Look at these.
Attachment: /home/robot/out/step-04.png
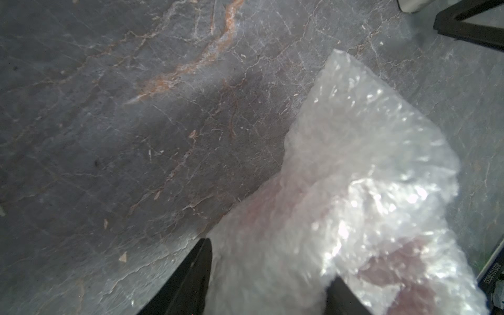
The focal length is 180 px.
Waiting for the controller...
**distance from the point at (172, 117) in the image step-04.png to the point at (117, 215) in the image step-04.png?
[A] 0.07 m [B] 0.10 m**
[A]

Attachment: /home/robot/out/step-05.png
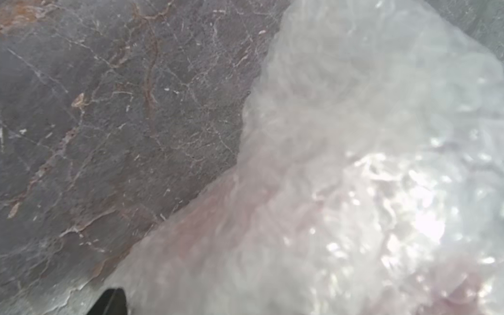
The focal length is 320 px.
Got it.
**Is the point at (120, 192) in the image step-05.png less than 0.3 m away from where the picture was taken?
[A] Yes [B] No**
[A]

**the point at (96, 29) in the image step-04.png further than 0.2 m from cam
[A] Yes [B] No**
[B]

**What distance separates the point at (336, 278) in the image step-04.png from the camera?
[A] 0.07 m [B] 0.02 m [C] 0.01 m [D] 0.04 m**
[A]

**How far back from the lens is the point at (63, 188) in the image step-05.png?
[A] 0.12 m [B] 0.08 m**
[A]

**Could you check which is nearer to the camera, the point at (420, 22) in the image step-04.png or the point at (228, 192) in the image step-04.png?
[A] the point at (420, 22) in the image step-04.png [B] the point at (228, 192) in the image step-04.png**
[B]

